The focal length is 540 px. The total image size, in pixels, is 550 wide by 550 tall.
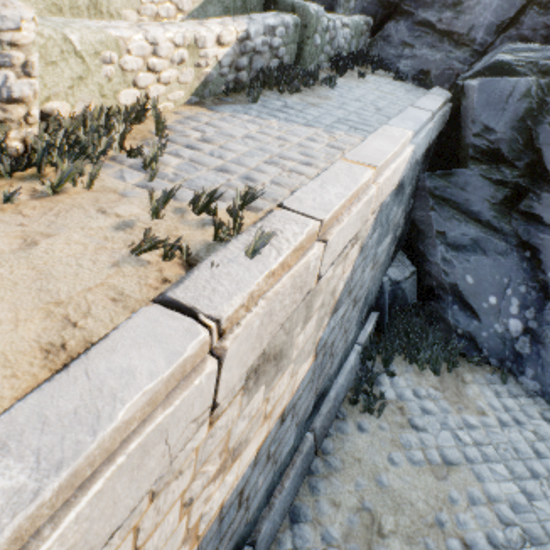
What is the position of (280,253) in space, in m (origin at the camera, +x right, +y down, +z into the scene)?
(0.05, -0.15, 3.39)

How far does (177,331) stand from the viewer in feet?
8.72

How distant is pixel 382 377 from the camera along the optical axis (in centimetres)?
784

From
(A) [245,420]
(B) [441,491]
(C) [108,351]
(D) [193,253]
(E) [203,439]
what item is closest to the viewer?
(C) [108,351]

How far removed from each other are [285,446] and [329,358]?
1082mm

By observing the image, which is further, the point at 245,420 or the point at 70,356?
the point at 245,420

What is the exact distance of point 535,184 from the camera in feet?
26.5

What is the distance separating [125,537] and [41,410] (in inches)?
33.1

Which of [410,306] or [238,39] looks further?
[410,306]

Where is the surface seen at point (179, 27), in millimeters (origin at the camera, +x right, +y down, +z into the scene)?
(-1054, -2726, 5652)

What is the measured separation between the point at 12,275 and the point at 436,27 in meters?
9.64

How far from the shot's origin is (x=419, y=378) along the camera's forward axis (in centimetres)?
791

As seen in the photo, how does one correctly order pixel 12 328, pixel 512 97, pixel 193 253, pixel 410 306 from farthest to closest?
1. pixel 410 306
2. pixel 512 97
3. pixel 193 253
4. pixel 12 328

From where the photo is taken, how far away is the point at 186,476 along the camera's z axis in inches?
124

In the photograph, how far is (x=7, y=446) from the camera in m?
2.06

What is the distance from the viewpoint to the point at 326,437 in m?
6.84

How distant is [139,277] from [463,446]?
533 cm

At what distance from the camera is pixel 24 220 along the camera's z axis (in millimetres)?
3533

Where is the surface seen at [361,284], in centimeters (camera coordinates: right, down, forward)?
(106, 8, 657)

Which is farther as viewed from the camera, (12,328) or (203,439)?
(203,439)

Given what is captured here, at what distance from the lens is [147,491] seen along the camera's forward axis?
2.55 metres

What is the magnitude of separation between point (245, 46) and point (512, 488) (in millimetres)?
6332

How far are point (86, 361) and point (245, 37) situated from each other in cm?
563
